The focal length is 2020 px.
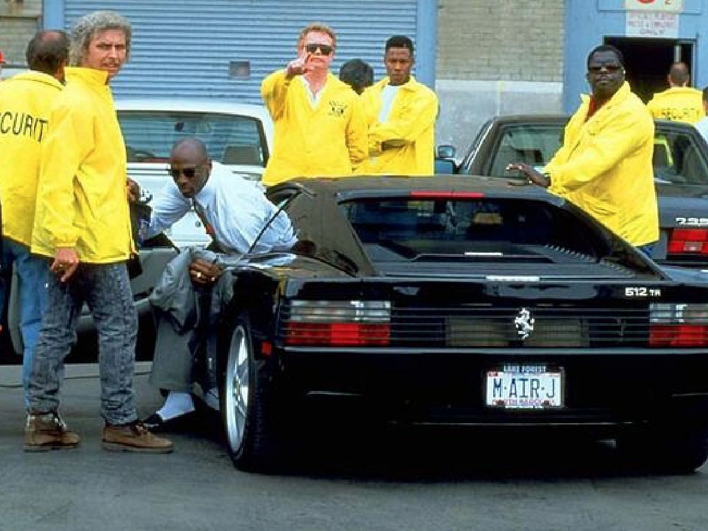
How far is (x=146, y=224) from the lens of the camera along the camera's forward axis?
9463 mm

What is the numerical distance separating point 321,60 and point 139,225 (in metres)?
2.19

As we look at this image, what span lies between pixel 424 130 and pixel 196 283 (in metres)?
3.42

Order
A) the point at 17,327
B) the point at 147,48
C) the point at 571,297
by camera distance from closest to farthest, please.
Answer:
the point at 571,297, the point at 17,327, the point at 147,48

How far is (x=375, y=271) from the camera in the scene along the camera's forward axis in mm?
7824

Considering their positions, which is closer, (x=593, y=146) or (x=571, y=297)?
(x=571, y=297)

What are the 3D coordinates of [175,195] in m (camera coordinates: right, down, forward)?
(-0.82, -0.32, 9.35)

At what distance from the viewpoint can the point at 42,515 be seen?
7.27 metres

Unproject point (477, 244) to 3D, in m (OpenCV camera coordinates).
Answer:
(0.52, -0.09, 8.46)

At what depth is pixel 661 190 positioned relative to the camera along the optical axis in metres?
13.0

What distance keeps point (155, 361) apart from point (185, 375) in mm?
156

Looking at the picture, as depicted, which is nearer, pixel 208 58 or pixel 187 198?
pixel 187 198

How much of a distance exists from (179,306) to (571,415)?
80.9 inches

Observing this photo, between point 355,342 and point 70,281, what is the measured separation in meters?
1.51

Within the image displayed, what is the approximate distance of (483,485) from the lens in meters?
8.12

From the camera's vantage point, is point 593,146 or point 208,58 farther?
point 208,58

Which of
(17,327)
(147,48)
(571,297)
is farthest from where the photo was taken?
(147,48)

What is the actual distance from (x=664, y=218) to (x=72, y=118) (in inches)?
204

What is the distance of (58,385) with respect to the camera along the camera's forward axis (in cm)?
872

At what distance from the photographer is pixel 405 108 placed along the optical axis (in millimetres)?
12054

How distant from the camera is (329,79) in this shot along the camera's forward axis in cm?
1138

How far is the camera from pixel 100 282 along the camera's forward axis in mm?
8581

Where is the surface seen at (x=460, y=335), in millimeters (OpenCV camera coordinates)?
(407, 268, 7737)
